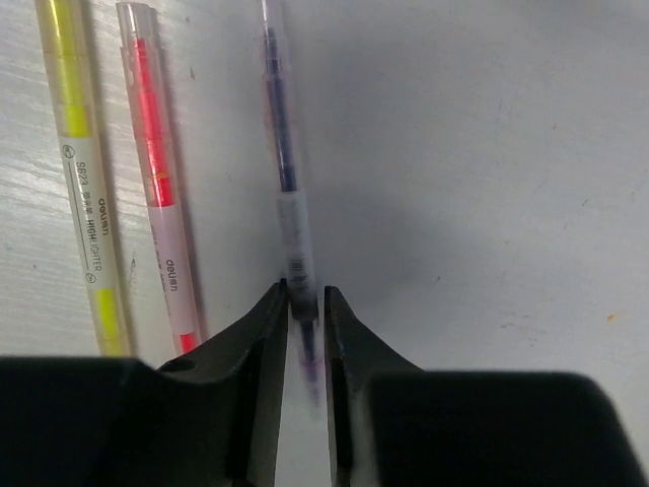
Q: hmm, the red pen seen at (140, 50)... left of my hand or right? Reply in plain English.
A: Left for the red pen seen at (140, 50).
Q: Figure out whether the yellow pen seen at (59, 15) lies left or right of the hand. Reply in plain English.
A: The answer is left.
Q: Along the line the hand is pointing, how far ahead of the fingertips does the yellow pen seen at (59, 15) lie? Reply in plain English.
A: 1.0 in in the pointing direction.
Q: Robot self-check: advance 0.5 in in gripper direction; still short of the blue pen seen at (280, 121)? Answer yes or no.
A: yes
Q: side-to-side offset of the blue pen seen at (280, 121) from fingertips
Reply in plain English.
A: Roughly 0.3 in to the left.
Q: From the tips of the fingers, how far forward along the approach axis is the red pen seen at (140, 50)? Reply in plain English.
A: That'd be 1.1 in.
